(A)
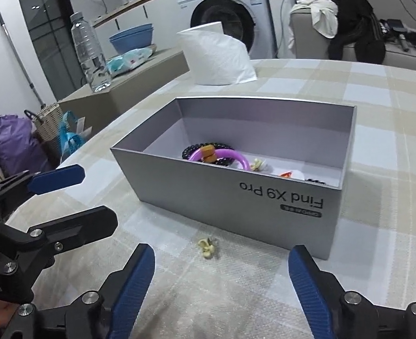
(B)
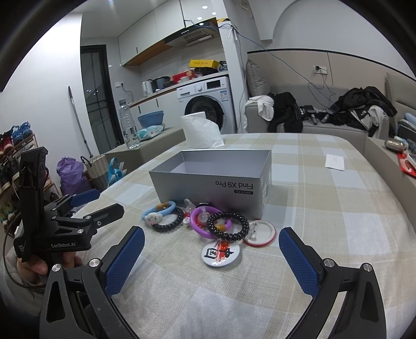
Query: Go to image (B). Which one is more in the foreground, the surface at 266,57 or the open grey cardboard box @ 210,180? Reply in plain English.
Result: Looks like the open grey cardboard box @ 210,180.
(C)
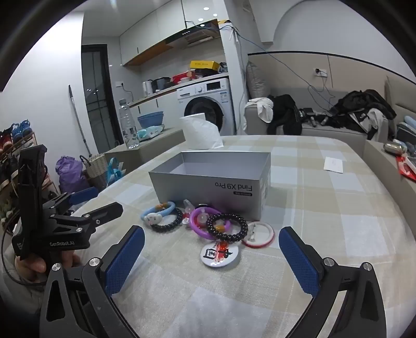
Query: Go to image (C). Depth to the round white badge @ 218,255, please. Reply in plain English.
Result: Somewhere near 6.3 inches.
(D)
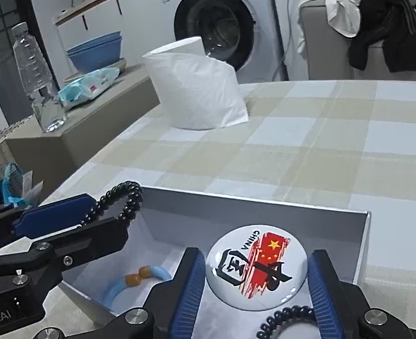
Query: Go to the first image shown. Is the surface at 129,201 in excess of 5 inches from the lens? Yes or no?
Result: yes
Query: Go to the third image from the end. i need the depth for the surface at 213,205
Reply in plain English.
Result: 8.9 inches, roughly.
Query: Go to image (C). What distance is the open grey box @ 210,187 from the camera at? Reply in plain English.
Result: The depth is 8.3 inches.
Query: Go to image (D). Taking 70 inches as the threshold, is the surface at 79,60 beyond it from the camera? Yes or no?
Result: no
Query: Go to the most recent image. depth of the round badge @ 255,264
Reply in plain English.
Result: Maybe 4.6 inches.
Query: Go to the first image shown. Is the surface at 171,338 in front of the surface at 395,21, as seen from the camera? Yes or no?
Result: yes
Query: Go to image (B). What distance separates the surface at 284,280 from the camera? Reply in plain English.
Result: Approximately 4.8 inches.
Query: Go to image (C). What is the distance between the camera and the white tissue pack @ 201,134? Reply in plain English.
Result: I'd estimate 21.2 inches.
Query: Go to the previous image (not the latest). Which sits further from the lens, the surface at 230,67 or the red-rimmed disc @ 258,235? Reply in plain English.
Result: the surface at 230,67
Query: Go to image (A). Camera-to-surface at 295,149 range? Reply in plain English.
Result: That's 8.4 inches.
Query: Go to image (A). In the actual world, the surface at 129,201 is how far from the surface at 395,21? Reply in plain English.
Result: Close to 55.5 inches.
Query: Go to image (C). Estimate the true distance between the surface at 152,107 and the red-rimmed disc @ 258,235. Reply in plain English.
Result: About 86.0 inches, straight-line.
